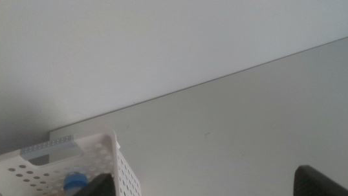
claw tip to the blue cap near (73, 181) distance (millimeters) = 359
